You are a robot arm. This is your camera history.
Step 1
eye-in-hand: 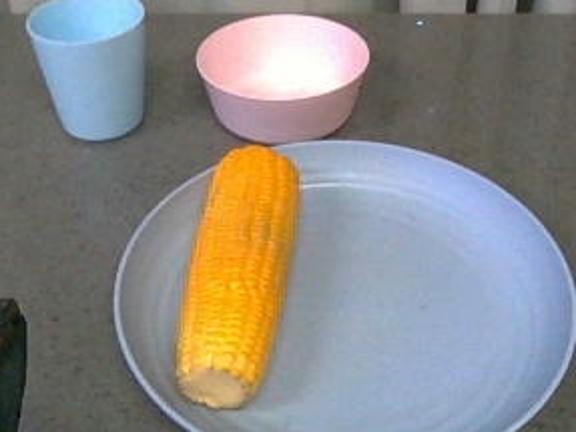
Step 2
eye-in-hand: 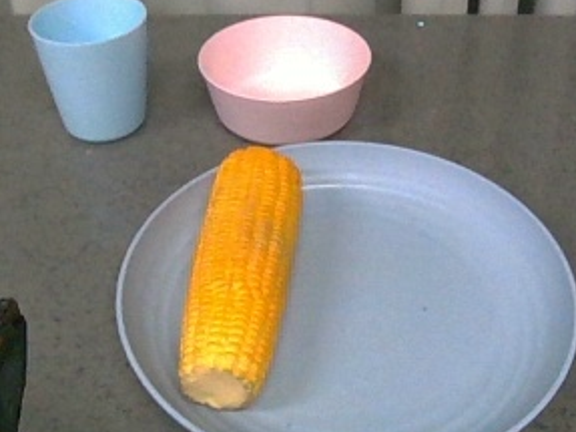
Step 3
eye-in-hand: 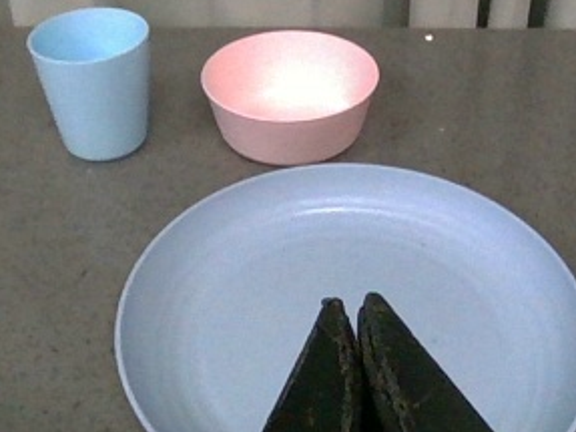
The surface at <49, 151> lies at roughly 55.1 cm from the camera.
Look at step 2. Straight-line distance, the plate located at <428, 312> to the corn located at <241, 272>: 10.3 cm.
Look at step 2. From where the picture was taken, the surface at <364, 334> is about 40.6 cm away.
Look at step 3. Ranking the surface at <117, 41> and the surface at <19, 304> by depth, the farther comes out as the surface at <117, 41>.
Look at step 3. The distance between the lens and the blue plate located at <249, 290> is 42.7 cm.
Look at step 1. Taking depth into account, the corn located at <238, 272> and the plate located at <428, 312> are 10.4 cm apart.
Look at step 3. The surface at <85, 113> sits 50.6 cm from the camera.
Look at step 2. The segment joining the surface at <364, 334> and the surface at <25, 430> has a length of 16.5 cm.
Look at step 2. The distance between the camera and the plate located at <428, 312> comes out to 41.6 cm.
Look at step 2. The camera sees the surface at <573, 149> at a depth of 53.6 cm.
